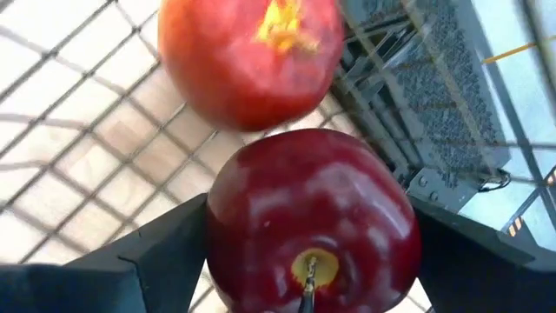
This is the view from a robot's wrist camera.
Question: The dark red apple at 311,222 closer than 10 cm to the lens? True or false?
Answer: True

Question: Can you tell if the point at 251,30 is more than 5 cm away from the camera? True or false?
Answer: True

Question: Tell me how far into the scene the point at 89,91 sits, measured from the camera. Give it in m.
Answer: About 0.151 m

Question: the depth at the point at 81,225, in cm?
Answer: About 16.3 cm

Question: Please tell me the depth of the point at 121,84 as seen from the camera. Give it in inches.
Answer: About 6.1 in

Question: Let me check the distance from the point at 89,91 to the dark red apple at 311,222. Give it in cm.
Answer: About 14.5 cm

